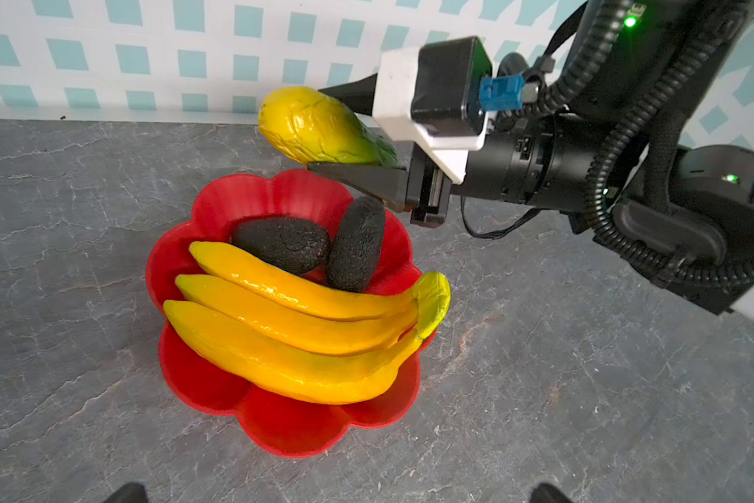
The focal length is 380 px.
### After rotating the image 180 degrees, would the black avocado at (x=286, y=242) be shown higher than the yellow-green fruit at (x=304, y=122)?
Yes.

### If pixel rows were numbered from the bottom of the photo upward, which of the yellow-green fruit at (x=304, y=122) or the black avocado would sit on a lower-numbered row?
The black avocado.

